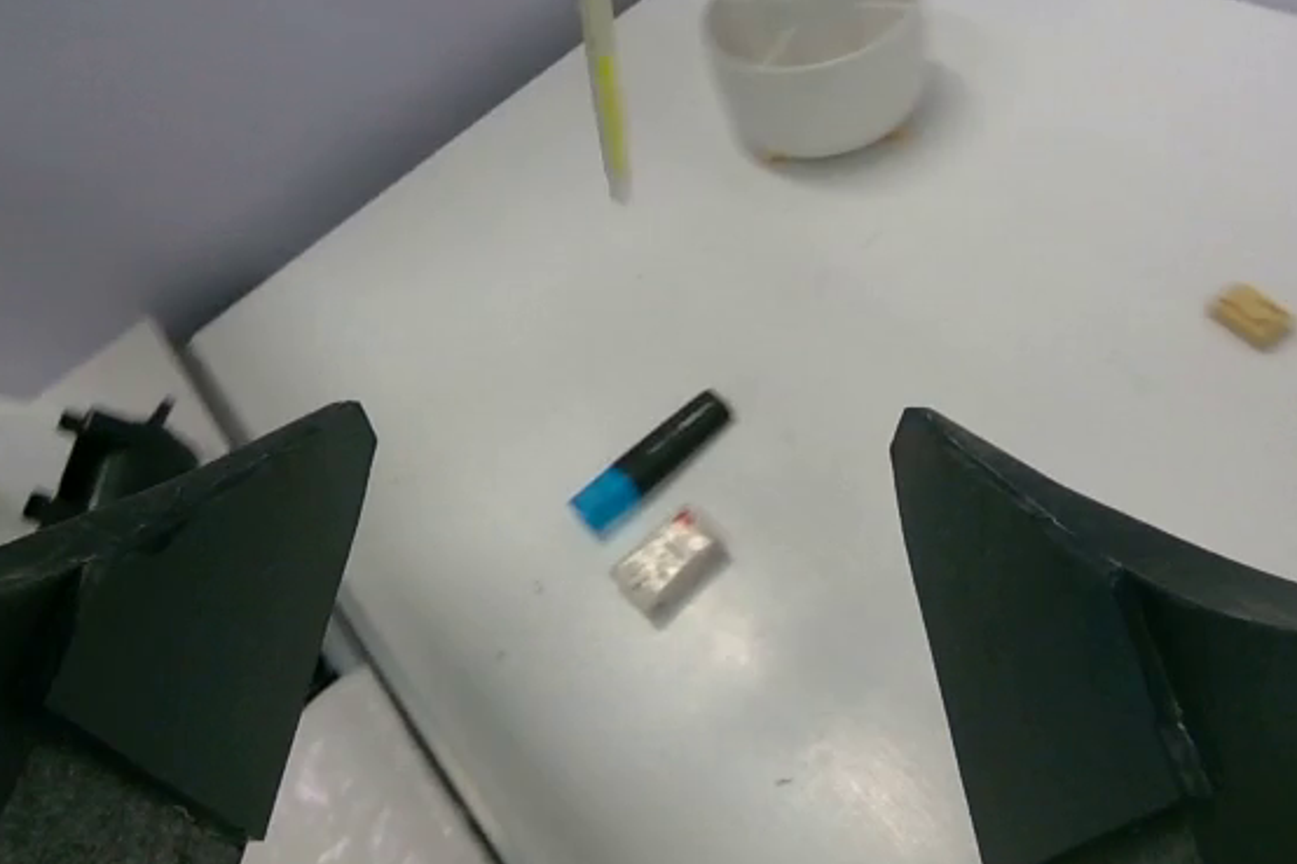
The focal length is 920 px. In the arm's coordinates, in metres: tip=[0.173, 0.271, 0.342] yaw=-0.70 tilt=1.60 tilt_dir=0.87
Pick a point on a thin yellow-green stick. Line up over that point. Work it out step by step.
Thin yellow-green stick: at (593, 15)
Going straight down, the gripper lands at: (875, 854)
Error right in the picture ≈ -0.024 m
Error up in the picture ≈ 0.173 m
Picture right, in the arm's axes = (cos(yaw), sin(yaw)) = (cos(-0.70), sin(-0.70)) = (0.765, -0.644)
Picture up, in the arm's axes = (-sin(yaw), cos(yaw)) = (0.644, 0.765)
Move = error right × picture right + error up × picture up = -0.024 × (0.765, -0.644) + 0.173 × (0.644, 0.765) = (0.093, 0.148) m
New position = tip + move = (0.173, 0.271) + (0.093, 0.148) = (0.266, 0.419) m
Distance to move = √(0.093² + 0.148²) = 0.175 m
Lined up to begin with (within 0.02 m)? 0.175 ≥ 0.02, so no
